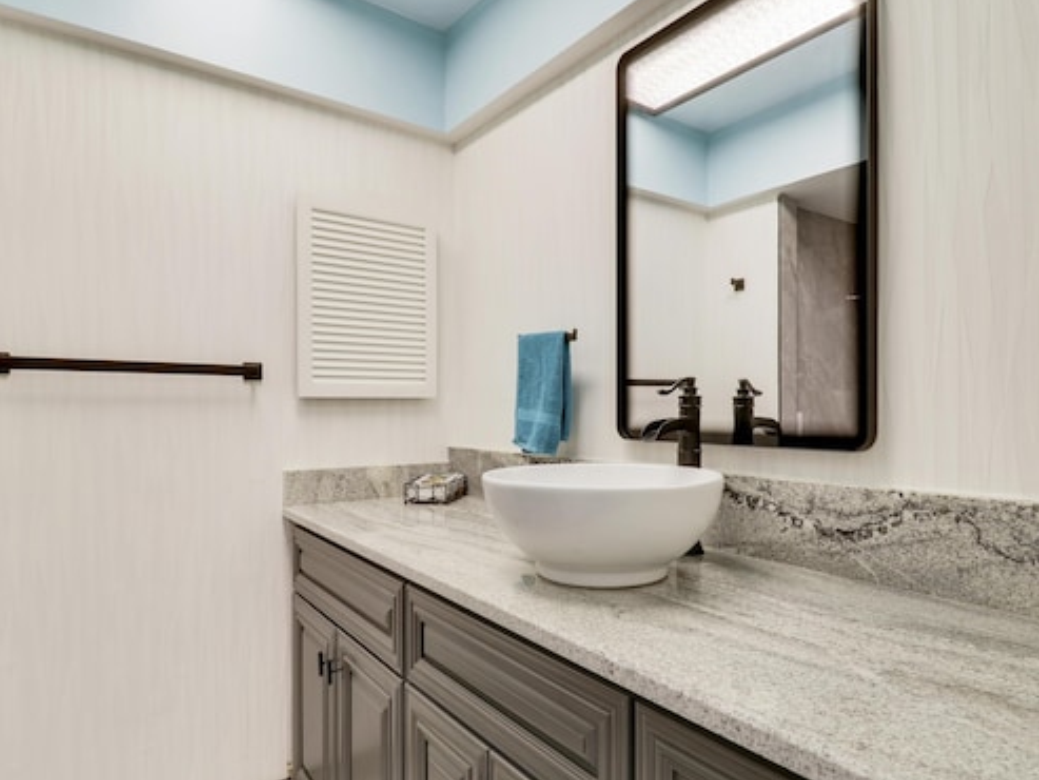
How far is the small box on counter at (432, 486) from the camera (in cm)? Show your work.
Endpoints: (404, 490), (468, 486)
True size ≈ 19.5 cm
Size in the image = √((468 − 404)² + (490 − 486)²) = 64 px
Focal length ≈ 630 px
Distance from the camera = focal length × true size / size in the image = 630 × 19.5 / 64 = 192.0 cm
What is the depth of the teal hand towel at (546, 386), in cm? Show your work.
Endpoints: (547, 331), (540, 455)
True size ≈ 33.3 cm
Size in the image = √((547 − 540)² + (455 − 331)²) = 124 px
Distance from the camera = focal length × true size / size in the image = 630 × 33.3 / 124 = 169.2 cm
